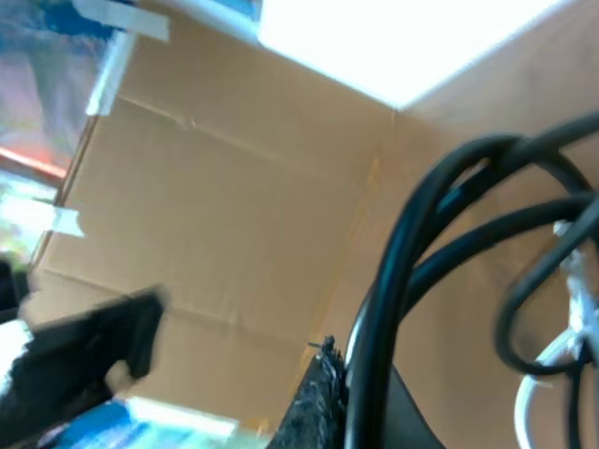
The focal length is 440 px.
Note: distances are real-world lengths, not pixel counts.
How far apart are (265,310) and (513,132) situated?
2.163 feet

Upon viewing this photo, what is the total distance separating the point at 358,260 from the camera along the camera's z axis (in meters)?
0.890

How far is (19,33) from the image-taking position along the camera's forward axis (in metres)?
0.916

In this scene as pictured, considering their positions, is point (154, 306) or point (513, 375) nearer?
point (154, 306)

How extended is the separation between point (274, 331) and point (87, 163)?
1.726 feet

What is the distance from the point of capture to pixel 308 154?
0.993 meters

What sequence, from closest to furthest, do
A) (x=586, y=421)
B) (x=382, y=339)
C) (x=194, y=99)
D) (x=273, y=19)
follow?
(x=382, y=339), (x=586, y=421), (x=273, y=19), (x=194, y=99)

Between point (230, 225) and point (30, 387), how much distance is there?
0.684 metres

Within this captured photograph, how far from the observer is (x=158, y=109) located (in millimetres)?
950

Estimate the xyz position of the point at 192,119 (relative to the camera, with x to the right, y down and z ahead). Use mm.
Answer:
(-226, -225, 959)

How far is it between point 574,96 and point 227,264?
0.738 metres

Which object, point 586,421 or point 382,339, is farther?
point 586,421

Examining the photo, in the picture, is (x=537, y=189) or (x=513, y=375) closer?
(x=513, y=375)

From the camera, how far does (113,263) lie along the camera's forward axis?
940 millimetres

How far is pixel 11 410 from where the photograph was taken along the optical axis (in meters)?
0.277

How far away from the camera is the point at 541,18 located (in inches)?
20.66

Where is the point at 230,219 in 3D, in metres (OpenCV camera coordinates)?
(-0.148, -0.012, 0.970)

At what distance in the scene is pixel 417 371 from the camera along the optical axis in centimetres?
51.0

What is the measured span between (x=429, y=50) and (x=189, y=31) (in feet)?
1.710

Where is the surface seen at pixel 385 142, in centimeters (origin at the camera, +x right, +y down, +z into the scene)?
(20.3, -19.3, 101.8)

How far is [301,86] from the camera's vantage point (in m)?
0.989

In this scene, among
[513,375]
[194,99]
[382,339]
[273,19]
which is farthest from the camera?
[194,99]

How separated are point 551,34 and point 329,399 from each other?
56.8cm
